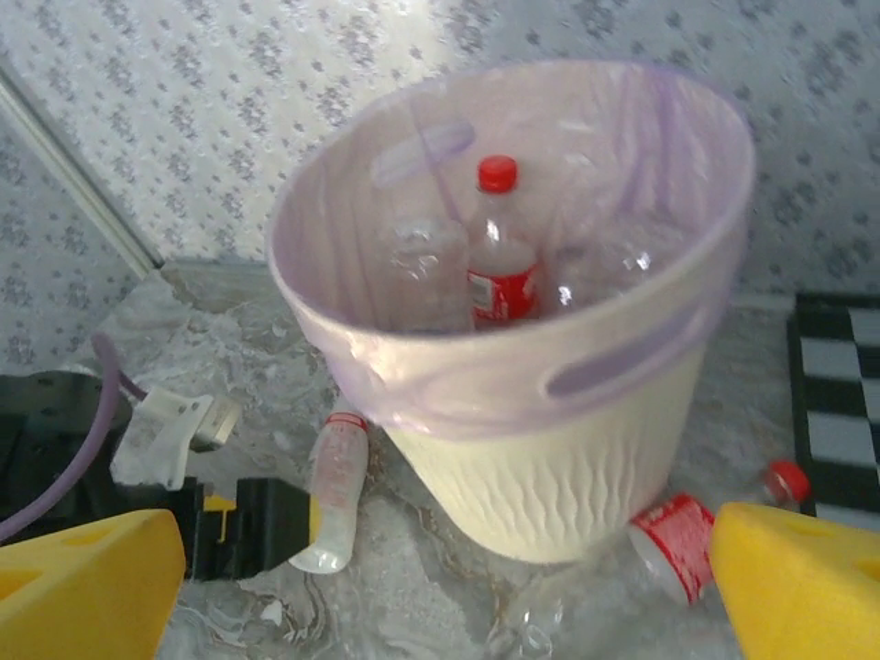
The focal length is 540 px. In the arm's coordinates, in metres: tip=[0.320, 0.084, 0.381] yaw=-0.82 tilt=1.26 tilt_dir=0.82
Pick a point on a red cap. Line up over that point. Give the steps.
Red cap: pixel (497, 172)
Where the gripper would land: below the image
Offset right in the image ≈ 0.020 m
Offset up in the image ≈ 0.322 m
Image right, in the arm's axes = (cos(yaw), sin(yaw)) = (cos(-0.82), sin(-0.82)) = (0.682, -0.731)
Image up, in the arm's axes = (-sin(yaw), cos(yaw)) = (0.731, 0.682)
Move = offset right × image right + offset up × image up = 0.020 × (0.682, -0.731) + 0.322 × (0.731, 0.682) = (0.249, 0.205) m
Goal = tip + move = (0.320, 0.084) + (0.249, 0.205) = (0.569, 0.289) m
Length of the move = √(0.249² + 0.205²) = 0.323 m
Lined up before moving (within 0.02 m)? 0.323 ≥ 0.02, so no
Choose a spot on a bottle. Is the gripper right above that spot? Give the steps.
Bottle: pixel (502, 275)
Where the gripper would land: below the image
Offset right in the image ≈ 0.009 m
Offset up in the image ≈ 0.300 m
Image right, in the arm's axes = (cos(yaw), sin(yaw)) = (cos(-0.82), sin(-0.82)) = (0.682, -0.731)
Image up, in the arm's axes = (-sin(yaw), cos(yaw)) = (0.731, 0.682)
Move = offset right × image right + offset up × image up = 0.009 × (0.682, -0.731) + 0.300 × (0.731, 0.682) = (0.225, 0.198) m
Goal = tip + move = (0.320, 0.084) + (0.225, 0.198) = (0.545, 0.282) m
Length of the move = √(0.225² + 0.198²) = 0.300 m
Lined up (within 0.02 m)? 0.300 ≥ 0.02, so no
